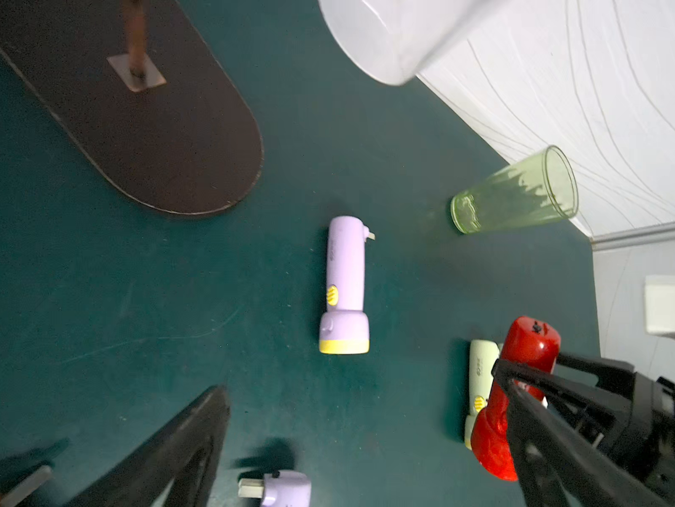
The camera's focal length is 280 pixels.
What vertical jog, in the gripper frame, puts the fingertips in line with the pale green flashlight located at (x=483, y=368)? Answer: down: 207 mm
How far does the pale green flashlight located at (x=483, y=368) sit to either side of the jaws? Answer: right: 147 mm
